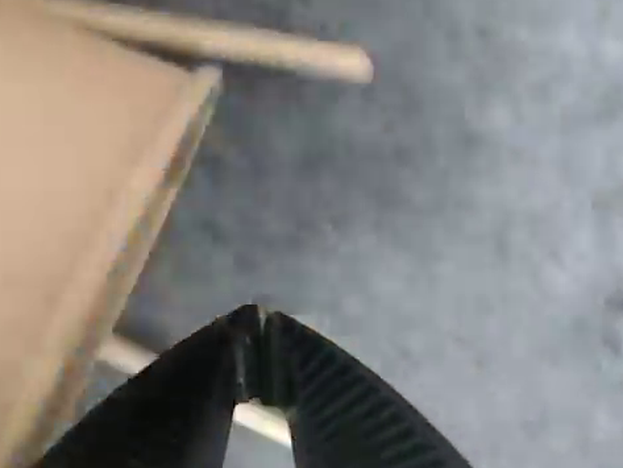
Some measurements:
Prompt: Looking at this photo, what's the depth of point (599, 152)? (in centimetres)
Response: about 16.5 centimetres

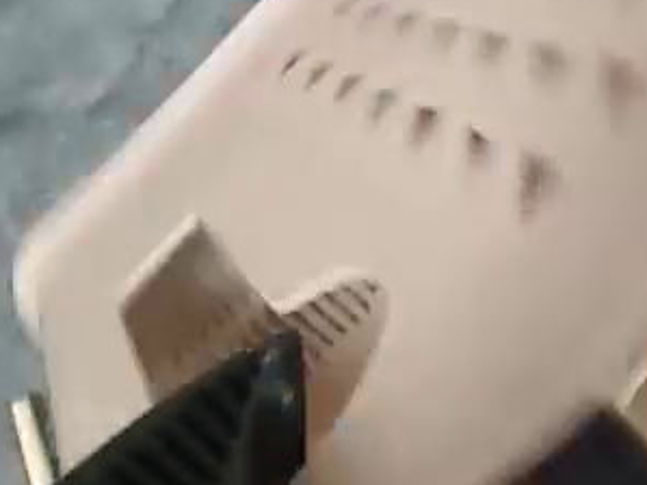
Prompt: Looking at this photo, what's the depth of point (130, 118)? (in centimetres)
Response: about 25.1 centimetres

